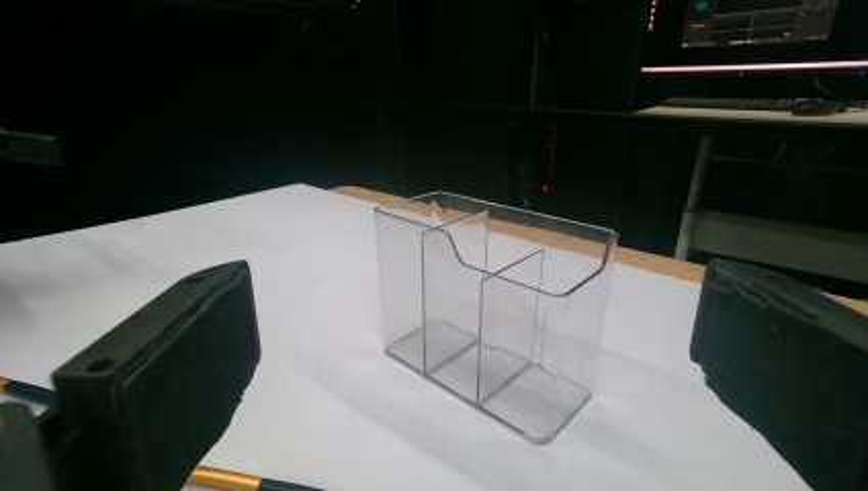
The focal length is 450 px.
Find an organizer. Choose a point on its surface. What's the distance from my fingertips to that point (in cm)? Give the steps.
Where the fingertips would meet: at (468, 271), depth ~ 11.2 cm
Organizer: at (496, 307), depth ~ 21.9 cm
Ahead = object depth - fingertip depth = 21.9 - 11.2 = 10.7 cm
Right of the fingertips ~ 2.2 cm
Down from the fingertips ~ 2.4 cm
Distance = sqrt(ahead**2 + right**2 + down**2) = sqrt(10.7**2 + 2.2**2 + 2.4**2) = 11.2 cm
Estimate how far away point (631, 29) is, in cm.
146.5
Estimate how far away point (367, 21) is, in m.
1.419
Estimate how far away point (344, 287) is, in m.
0.394
